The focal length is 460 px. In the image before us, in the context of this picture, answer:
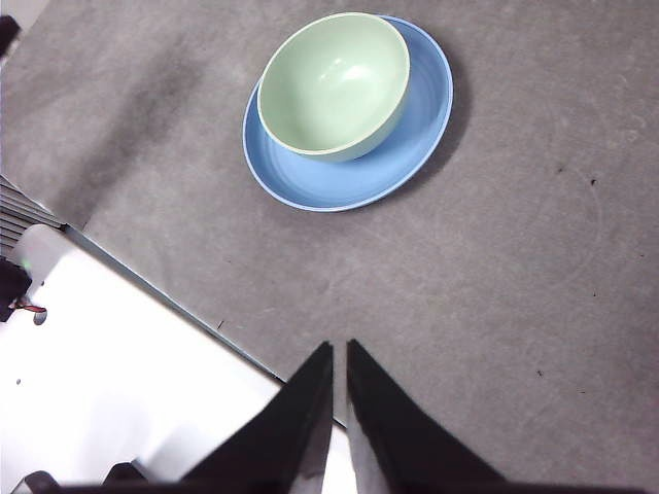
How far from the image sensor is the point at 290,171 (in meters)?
0.448

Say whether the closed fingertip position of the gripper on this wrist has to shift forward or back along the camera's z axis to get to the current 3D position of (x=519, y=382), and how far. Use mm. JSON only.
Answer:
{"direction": "forward", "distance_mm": 205}

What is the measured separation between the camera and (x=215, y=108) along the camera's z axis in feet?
1.680

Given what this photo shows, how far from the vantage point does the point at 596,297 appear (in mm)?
327

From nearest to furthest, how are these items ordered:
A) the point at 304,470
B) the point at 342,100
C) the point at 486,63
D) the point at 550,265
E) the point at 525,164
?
1. the point at 304,470
2. the point at 550,265
3. the point at 525,164
4. the point at 486,63
5. the point at 342,100

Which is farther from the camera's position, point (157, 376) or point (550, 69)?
point (157, 376)

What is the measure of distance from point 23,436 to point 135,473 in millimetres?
154

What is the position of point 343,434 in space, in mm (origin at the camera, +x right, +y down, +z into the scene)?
(4, 146, 358)

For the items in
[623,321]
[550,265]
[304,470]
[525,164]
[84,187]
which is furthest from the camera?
[84,187]

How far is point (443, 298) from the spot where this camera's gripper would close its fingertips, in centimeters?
25.3

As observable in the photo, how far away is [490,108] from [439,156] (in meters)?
0.059

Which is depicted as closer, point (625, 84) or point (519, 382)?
point (519, 382)

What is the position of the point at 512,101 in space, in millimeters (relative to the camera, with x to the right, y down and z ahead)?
(146, -121, 391)

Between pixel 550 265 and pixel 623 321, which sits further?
pixel 550 265

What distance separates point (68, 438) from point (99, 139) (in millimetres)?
336

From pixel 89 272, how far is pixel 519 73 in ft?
1.529

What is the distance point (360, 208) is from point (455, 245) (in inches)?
3.56

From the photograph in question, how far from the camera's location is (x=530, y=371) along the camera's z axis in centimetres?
32.7

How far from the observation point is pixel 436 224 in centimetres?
38.2

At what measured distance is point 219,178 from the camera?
480 mm

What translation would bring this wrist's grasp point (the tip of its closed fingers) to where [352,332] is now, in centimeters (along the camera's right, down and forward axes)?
(1.1, 4.2, 25.7)

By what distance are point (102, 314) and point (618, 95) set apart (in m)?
0.506

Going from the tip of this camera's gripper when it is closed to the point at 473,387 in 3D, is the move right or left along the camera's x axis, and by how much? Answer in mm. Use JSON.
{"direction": "right", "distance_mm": 97}

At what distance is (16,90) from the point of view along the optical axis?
655 millimetres

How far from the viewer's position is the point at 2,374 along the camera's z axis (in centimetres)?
49.5

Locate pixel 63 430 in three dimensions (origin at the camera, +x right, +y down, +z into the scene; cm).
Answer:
(-26.3, 17.8, 44.6)

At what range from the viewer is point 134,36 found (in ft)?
1.968
